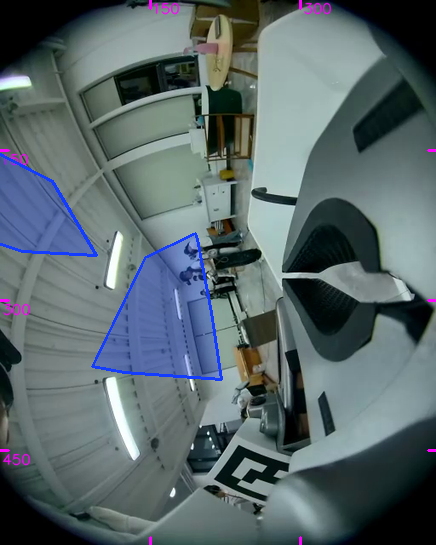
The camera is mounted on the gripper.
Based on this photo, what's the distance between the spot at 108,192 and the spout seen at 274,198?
337 centimetres
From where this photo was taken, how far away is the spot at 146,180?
232 centimetres
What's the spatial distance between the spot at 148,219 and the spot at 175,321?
364 centimetres
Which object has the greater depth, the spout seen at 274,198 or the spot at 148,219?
the spot at 148,219
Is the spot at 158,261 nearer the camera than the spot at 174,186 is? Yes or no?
no
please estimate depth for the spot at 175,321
461 centimetres
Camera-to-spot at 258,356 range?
440 centimetres
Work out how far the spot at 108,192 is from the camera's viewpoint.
197 centimetres
